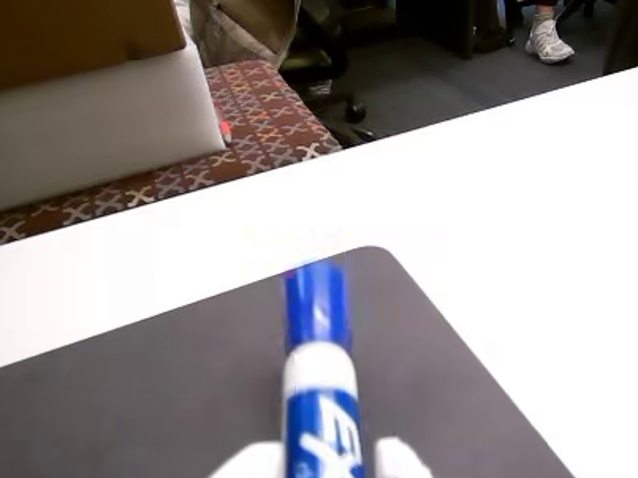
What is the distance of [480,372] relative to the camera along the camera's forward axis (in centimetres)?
14.5

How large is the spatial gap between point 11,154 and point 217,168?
0.188 metres

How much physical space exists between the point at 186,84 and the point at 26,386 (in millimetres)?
430

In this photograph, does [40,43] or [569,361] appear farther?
[40,43]

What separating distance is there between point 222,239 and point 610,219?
144 millimetres

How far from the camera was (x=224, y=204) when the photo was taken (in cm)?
23.6

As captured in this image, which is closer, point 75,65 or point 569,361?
point 569,361

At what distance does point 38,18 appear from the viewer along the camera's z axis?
475 millimetres

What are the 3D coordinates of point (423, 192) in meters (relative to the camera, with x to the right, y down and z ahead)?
(0.043, -0.019, 0.223)

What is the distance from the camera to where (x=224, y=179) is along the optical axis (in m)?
0.545

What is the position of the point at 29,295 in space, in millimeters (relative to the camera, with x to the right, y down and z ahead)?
(-104, 20, 203)

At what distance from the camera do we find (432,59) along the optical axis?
236.3 centimetres

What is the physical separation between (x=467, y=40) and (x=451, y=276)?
2264 mm

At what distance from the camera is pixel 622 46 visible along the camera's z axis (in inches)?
34.84

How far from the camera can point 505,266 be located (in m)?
0.181

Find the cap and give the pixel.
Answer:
(317, 304)

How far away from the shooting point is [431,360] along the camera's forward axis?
15.1cm

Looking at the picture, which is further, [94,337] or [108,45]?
[108,45]
